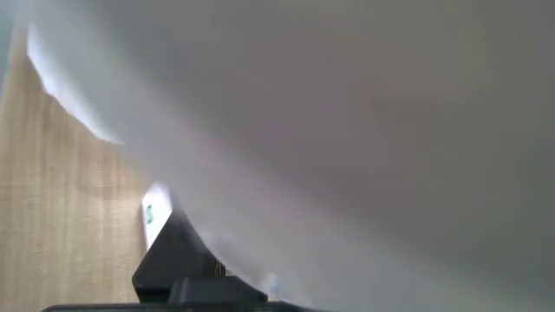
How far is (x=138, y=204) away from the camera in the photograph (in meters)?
0.299

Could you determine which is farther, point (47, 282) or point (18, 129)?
point (18, 129)

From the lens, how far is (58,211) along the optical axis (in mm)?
259

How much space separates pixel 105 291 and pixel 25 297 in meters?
0.053

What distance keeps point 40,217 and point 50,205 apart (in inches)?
0.51

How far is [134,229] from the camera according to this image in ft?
0.931

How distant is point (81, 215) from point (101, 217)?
0.017m

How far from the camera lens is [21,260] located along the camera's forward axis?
229 mm

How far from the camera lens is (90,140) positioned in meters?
0.308

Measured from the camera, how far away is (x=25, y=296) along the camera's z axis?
0.219 meters

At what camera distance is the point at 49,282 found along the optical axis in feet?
0.757

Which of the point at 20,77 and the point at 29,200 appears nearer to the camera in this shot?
the point at 29,200

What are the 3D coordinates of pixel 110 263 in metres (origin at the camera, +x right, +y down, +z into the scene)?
(-0.152, 0.100, 0.259)

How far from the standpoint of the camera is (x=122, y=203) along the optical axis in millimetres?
291

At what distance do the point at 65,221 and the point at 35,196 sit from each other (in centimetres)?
3.5

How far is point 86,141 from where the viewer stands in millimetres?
305

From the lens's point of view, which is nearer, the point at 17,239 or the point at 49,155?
the point at 17,239

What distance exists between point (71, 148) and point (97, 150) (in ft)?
0.076

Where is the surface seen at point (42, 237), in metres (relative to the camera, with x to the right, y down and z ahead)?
(-0.202, 0.072, 0.243)

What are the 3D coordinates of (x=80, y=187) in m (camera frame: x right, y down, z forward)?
(-0.194, 0.033, 0.279)
